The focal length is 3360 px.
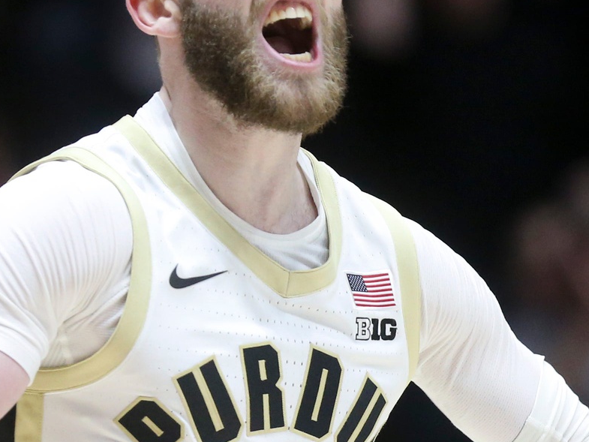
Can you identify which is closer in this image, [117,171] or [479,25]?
[117,171]

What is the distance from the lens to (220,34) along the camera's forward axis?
7.41 meters

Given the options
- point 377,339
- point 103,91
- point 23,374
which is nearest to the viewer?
point 23,374

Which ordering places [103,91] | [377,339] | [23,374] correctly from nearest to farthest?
[23,374]
[377,339]
[103,91]

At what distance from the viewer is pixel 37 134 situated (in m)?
16.5

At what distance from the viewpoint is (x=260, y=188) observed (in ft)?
25.0

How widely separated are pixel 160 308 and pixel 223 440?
0.30 m

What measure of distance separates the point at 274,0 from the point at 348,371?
33.0 inches

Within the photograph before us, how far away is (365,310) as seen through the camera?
747cm

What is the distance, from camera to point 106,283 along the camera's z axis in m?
6.77

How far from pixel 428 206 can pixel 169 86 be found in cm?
814

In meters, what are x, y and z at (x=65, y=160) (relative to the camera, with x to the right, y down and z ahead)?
(-0.49, -0.13, 7.13)

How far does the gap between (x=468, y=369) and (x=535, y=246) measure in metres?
7.95

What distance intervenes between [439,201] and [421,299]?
8.19m

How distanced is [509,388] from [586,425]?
231 millimetres

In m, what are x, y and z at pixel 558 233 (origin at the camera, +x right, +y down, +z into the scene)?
(1.25, 0.06, 15.99)

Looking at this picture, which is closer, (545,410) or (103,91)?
(545,410)

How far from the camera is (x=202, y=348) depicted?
6.87 meters

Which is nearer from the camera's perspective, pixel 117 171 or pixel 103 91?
pixel 117 171

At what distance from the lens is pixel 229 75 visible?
7370 mm

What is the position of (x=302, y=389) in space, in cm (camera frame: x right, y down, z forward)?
(2, 35, 709)

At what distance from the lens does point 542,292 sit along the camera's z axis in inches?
623

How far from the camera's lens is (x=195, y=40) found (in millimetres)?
7490
